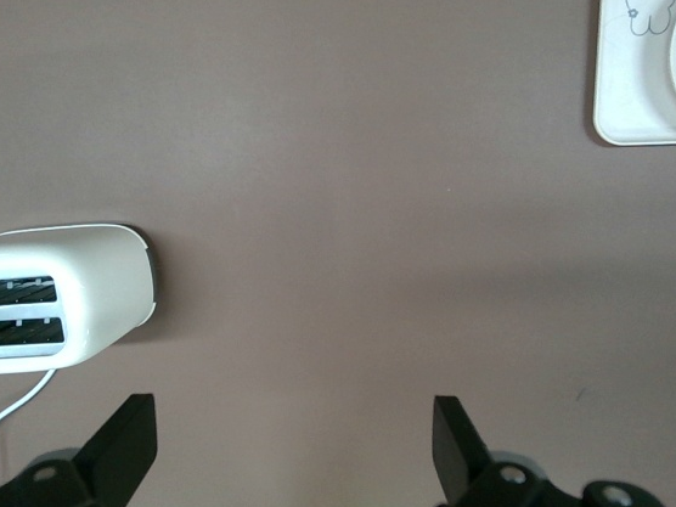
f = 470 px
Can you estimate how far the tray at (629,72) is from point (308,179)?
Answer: approx 38.7 cm
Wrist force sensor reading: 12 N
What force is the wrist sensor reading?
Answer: The wrist force sensor reads 12 N.
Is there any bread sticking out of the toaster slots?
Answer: No, none is visible.
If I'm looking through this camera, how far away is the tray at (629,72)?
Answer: Close to 53.9 cm.
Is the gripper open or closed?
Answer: The gripper is open.
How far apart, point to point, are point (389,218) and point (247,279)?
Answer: Roughly 19.4 cm in a straight line.
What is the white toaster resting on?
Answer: A plain greyish-brown surface
